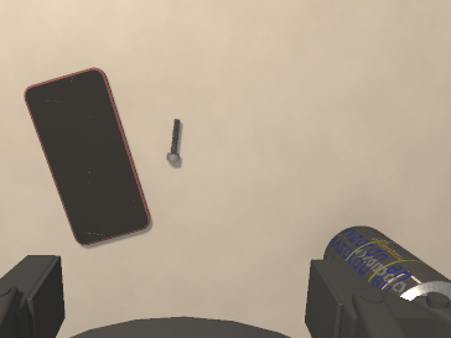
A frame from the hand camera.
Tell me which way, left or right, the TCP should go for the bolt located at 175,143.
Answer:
left
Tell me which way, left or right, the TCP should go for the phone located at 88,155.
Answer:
left
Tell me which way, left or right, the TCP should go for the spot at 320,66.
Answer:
right
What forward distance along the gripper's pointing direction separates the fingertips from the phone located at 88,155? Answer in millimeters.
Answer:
243 millimeters
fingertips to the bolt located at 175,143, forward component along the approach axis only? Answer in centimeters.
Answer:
24.7 centimeters
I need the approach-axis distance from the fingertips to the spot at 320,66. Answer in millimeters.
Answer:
264 millimeters
